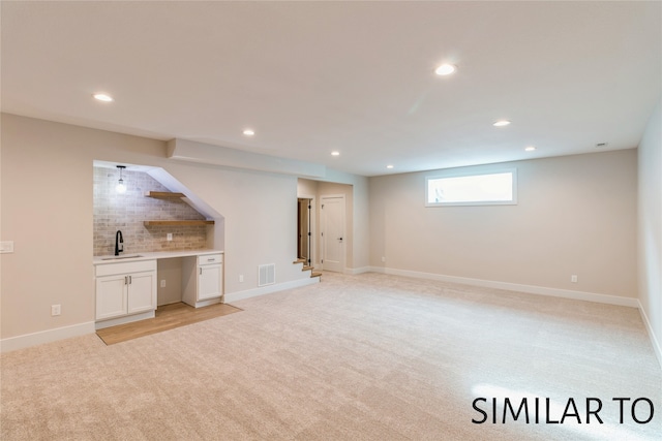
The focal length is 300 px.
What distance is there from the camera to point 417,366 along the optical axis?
117 inches

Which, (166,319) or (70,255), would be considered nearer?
(70,255)

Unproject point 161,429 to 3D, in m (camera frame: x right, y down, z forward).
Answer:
(-1.16, 1.44, 2.09)

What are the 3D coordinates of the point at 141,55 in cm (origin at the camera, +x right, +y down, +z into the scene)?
(-130, -113, 208)

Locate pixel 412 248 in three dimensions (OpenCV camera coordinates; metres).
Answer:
(1.99, 0.68, 7.44)

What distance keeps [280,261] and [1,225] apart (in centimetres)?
389

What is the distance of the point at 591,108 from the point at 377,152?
2.79 m

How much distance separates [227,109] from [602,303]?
6473 millimetres

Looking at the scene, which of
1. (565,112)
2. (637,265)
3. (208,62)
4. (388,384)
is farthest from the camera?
(637,265)

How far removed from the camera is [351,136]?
4.18 metres

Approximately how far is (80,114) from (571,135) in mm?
6003

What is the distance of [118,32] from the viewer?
71.5 inches

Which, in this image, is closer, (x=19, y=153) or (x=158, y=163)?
(x=19, y=153)

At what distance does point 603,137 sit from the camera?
419 centimetres

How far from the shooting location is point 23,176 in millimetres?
3387

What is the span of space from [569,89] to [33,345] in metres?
6.00

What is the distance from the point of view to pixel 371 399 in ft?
7.96

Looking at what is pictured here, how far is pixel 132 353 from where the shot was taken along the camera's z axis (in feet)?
10.6

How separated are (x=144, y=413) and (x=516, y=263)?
6.28m

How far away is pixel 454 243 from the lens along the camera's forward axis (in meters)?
6.77

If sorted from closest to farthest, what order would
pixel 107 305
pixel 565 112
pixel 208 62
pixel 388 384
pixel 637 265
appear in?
pixel 208 62
pixel 388 384
pixel 565 112
pixel 107 305
pixel 637 265

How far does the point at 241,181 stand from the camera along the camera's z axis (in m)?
5.46
